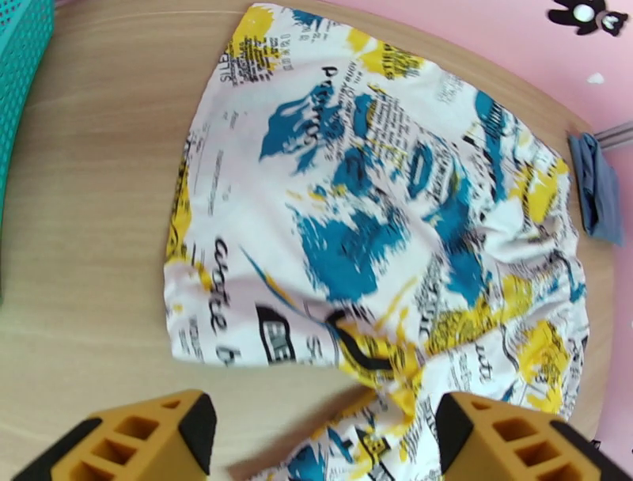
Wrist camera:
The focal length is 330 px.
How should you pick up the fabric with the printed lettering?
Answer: Pinch an edge and lift gently.
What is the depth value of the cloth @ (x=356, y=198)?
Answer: 0.268 m
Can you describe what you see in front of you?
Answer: A white fabric with blue and yellow paint-like splashes and black printed lettering lies rumpled on a light wood-look surface. A small folded blue-grey piece of fabric is at the right, and part of a teal perforated container shows at the left edge. Behind them is a pink area with a dark cartoon animal on it.
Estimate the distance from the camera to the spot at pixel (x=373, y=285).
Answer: 0.266 m
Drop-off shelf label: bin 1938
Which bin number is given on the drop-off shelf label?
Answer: The drop-off shelf label gives bin 1938.
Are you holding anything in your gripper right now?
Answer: No, my gripper is open and nothing is held between its fingers.
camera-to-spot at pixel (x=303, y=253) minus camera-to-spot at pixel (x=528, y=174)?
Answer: -0.068 m
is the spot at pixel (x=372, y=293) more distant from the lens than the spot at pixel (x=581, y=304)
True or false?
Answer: false
